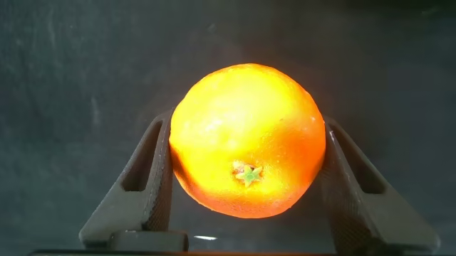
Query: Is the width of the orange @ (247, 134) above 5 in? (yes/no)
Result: No.
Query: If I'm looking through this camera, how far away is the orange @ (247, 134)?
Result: About 9.0 cm.
